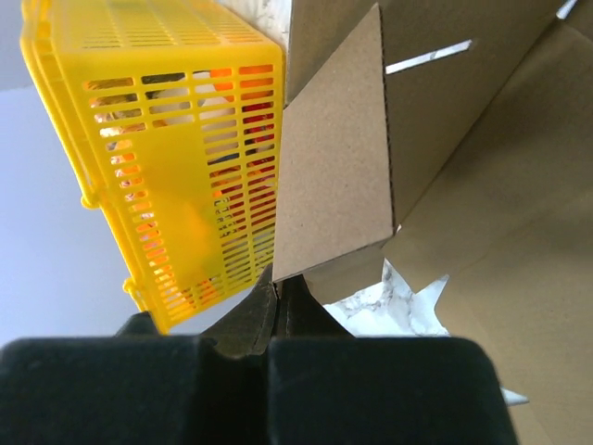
In this image, the depth of the spot at 284,289 is roughly 112 millimetres.
The straight-line distance between the spot at 572,422 and the spot at 180,59 is 411 millimetres.
Between the spot at 221,336 and the spot at 512,194, the greater distance from the camera belongs to the spot at 512,194.
The spot at 100,169 is at a depth of 359 millimetres.
The distance between the lens and the spot at 560,162 is 174 millimetres.
The spot at 180,59 lies at roughly 349 millimetres from the camera.
From the lens, the spot at 572,422 is about 207 millimetres away.
